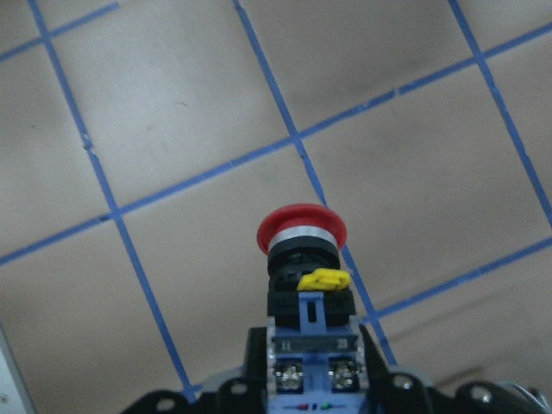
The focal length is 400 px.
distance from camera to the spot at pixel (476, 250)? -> 0.472 meters.
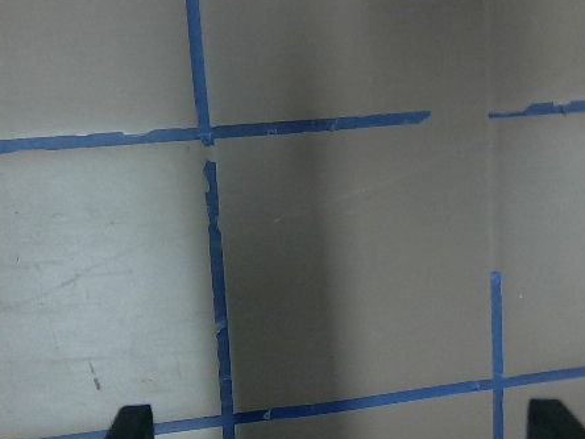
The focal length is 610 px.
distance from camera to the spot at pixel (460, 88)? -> 0.502 meters.
